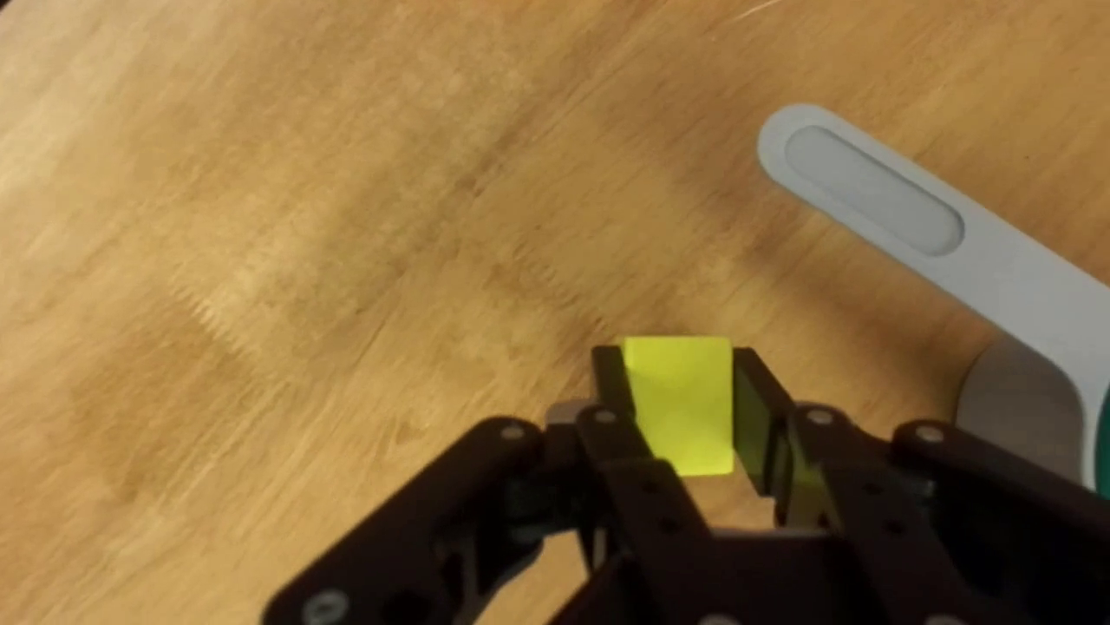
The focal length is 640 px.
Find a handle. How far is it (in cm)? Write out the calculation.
Pixel: (876, 194)
Endpoints: (922, 275), (971, 200)
Size in pixels = sqrt((971 - 922)^2 + (275 - 200)^2) = 90 px
Actual size: about 1.8 cm
Distance from the camera = focal length * actual size / size in pixels = 640 * 1.8 / 90 = 12.8 cm
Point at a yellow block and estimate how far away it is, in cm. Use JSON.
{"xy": [680, 430], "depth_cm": 15.6}
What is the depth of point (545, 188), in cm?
19.3
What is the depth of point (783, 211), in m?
0.19
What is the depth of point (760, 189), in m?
0.19
